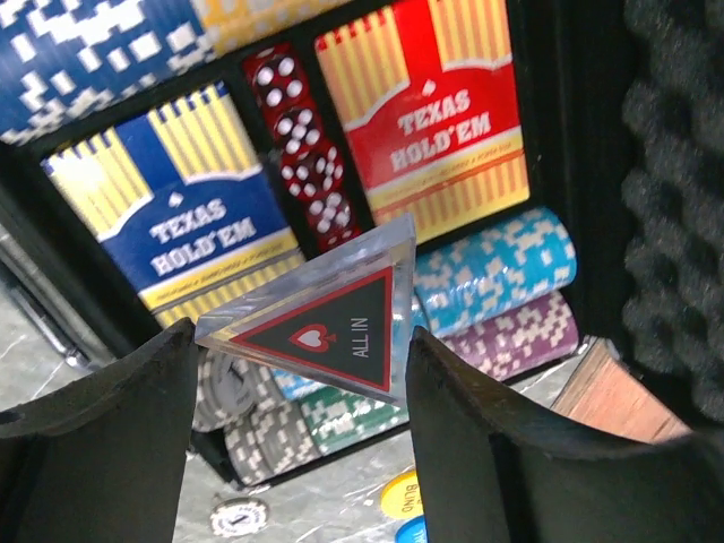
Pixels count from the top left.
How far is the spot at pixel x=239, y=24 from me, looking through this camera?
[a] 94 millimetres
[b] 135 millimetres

b

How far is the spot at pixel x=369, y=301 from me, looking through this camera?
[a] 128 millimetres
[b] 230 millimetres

a

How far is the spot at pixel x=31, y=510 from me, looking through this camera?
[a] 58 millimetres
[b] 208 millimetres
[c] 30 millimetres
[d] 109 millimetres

a

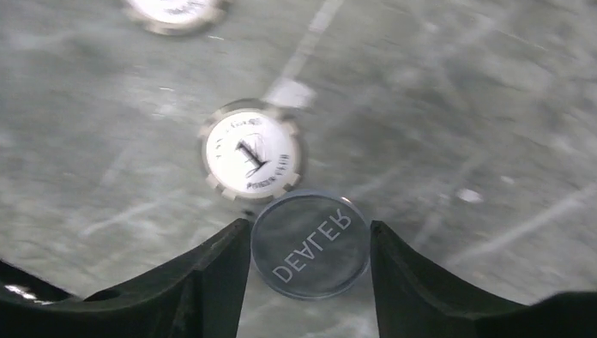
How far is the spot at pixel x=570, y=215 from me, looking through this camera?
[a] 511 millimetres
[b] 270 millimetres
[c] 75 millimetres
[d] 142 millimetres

d

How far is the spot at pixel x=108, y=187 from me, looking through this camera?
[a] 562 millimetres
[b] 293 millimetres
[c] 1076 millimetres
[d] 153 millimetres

d

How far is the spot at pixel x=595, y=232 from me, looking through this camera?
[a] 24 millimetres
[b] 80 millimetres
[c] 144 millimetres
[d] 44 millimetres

c

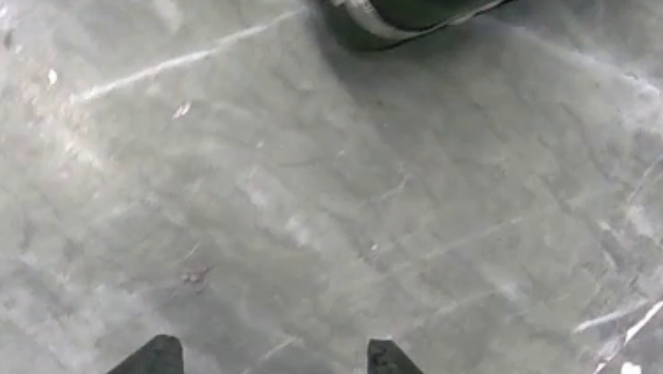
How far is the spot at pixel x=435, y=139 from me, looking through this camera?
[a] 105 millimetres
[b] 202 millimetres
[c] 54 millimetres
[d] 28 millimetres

b

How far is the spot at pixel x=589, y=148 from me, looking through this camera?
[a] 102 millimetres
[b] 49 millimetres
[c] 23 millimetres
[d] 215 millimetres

d

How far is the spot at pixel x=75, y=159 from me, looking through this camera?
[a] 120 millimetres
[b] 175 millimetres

b

